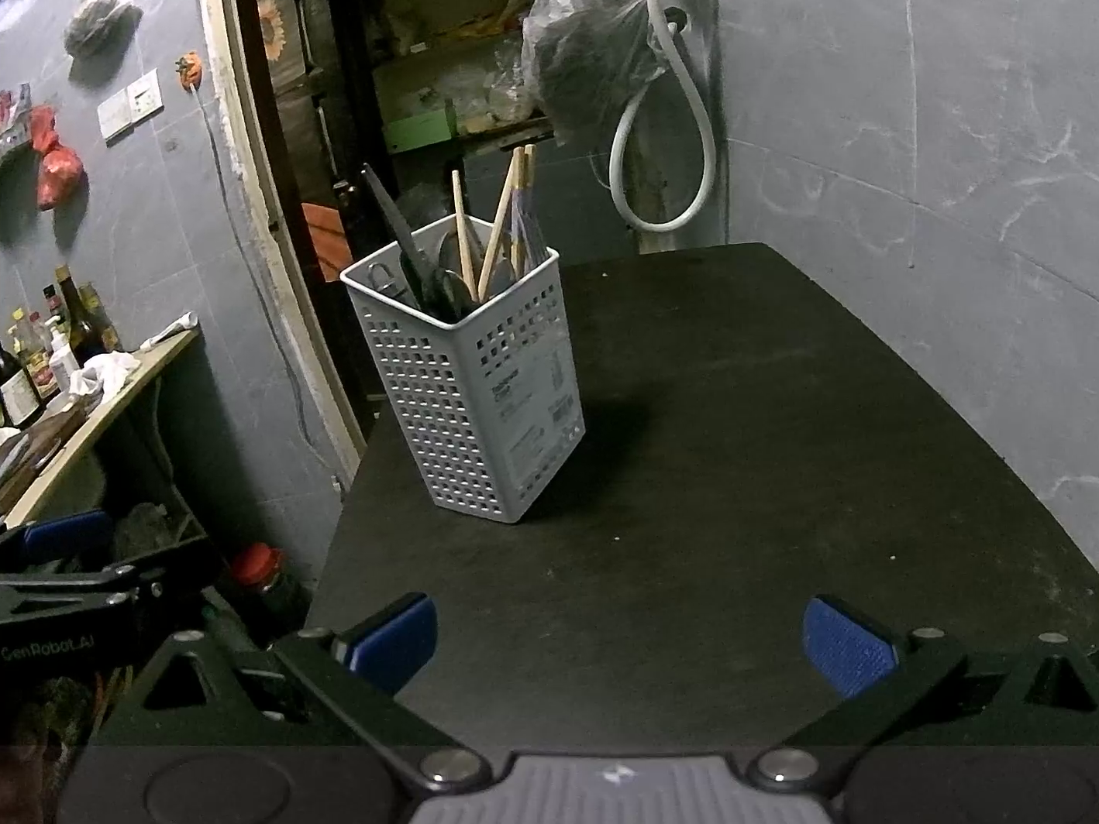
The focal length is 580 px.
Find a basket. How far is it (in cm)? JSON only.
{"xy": [481, 392], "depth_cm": 30.8}
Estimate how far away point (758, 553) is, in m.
0.319
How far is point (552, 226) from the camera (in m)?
1.295
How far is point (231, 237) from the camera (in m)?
0.859
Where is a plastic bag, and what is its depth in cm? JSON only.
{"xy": [589, 56], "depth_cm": 66.2}
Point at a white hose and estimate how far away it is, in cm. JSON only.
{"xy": [658, 21], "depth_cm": 64.2}
